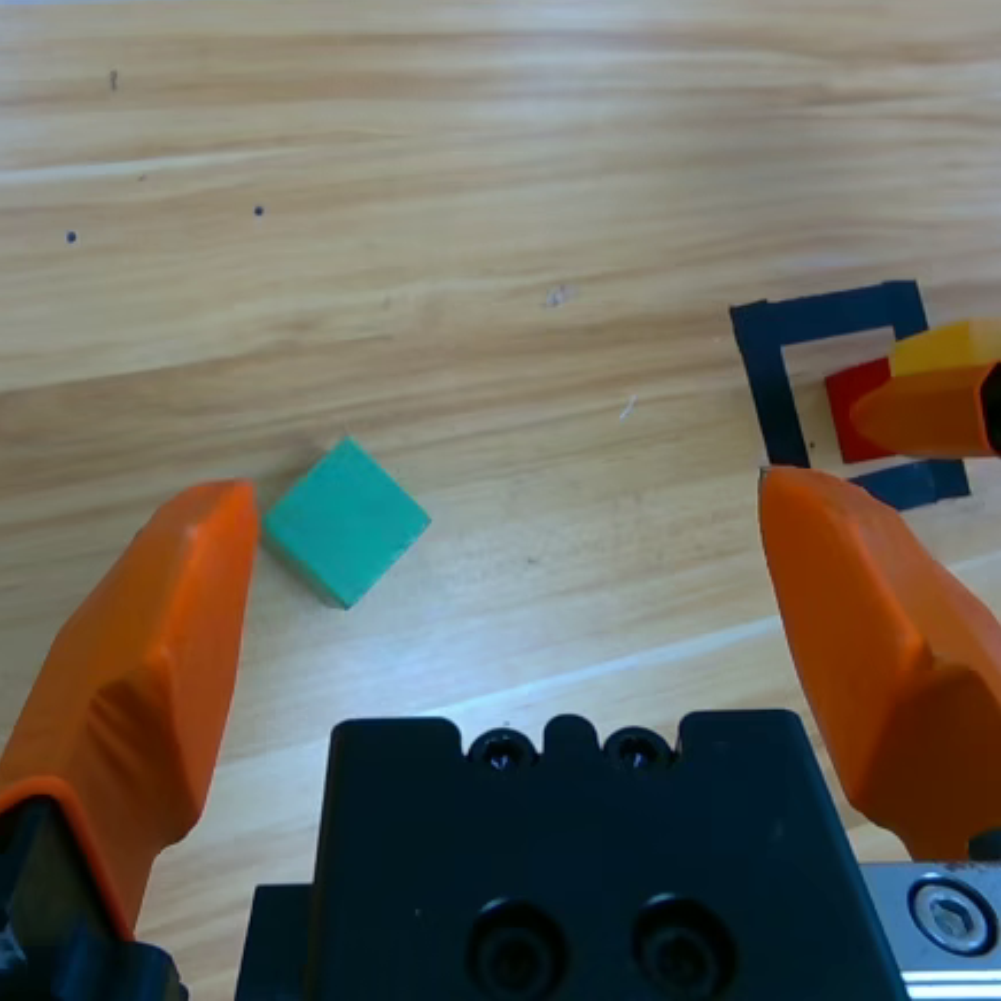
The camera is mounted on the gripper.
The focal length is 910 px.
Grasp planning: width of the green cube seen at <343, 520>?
Maybe 4.2 cm.
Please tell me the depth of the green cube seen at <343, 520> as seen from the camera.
Somewhere near 28.8 cm.
